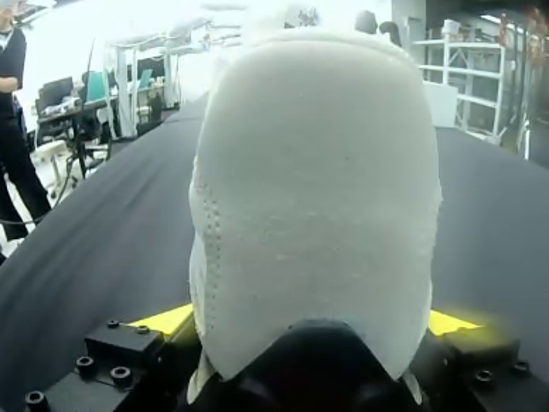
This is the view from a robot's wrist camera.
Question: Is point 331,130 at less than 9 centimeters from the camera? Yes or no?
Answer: Yes.

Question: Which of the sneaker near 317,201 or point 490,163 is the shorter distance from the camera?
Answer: The sneaker near 317,201.

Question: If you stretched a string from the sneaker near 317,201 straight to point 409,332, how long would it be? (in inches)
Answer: 1.8 inches.

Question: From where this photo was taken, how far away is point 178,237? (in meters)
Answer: 0.211 meters.

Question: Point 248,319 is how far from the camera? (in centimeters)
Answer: 7.0 centimeters.

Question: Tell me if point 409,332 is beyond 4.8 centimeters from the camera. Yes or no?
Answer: Yes.

